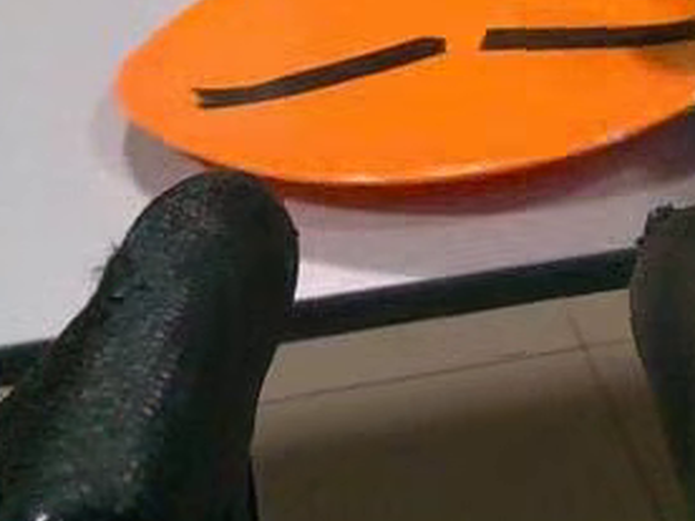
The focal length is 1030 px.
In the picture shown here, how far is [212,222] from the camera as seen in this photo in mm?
85

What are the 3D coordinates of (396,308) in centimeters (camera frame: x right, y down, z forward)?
(1.4, 1.3, 30.2)

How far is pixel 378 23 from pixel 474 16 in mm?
39

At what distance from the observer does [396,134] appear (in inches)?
13.42

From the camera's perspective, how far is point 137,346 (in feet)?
0.225

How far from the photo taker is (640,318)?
101mm

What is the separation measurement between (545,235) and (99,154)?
0.161 m

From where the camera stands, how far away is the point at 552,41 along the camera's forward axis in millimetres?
377

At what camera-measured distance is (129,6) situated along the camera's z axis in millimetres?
450

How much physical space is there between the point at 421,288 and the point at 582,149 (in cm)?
6.6

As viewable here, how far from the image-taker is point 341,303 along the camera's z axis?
300 mm

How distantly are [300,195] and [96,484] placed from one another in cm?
27.7

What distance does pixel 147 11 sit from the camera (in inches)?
17.57

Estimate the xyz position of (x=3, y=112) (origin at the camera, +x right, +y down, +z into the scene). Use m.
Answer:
(-0.131, -0.057, 0.391)

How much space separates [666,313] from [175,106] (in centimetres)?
28.5

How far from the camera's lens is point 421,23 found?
40.5cm

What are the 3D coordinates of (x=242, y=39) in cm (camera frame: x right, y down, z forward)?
(-4.1, -8.8, 40.1)
